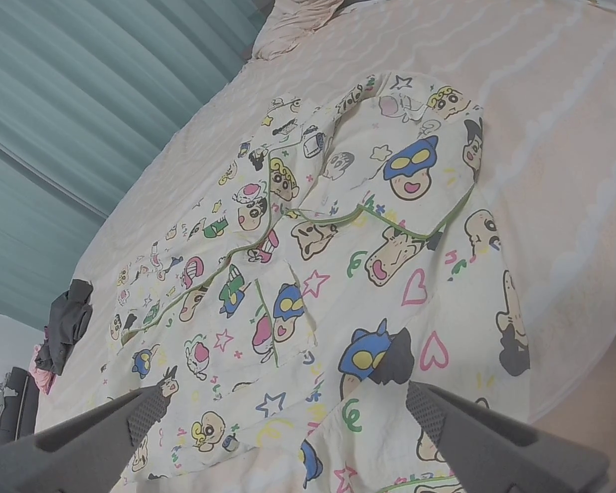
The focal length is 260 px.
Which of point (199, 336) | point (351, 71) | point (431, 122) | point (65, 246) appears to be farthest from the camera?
point (65, 246)

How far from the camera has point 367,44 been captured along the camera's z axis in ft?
1.432

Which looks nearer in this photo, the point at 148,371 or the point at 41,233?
the point at 148,371

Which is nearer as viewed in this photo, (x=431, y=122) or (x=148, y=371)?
(x=431, y=122)

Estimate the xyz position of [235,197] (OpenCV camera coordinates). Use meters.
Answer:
(-0.101, -0.071, 0.353)

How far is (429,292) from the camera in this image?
0.497 ft

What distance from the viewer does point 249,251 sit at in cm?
26.9

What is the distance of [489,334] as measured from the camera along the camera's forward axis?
4.98 inches

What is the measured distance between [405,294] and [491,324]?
0.174 feet

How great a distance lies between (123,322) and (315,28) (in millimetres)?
1013

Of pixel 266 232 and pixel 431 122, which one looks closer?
pixel 431 122

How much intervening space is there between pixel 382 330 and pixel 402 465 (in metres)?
0.086

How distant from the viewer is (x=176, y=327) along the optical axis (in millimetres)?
275

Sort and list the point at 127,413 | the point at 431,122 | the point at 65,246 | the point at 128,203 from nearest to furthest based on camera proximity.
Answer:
the point at 127,413 < the point at 431,122 < the point at 128,203 < the point at 65,246

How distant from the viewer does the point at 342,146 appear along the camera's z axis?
0.918 feet

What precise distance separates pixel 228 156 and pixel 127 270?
332 mm

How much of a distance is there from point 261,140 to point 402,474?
0.424m

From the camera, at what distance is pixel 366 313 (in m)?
0.166

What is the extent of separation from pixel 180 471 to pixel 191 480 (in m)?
0.014

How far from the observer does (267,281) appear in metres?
0.235

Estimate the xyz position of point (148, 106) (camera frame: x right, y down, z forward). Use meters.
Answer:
(-0.900, -0.832, 1.224)

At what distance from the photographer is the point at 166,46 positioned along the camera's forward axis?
108.5 centimetres

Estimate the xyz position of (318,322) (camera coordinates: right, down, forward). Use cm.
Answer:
(0.8, 5.5, 18.2)
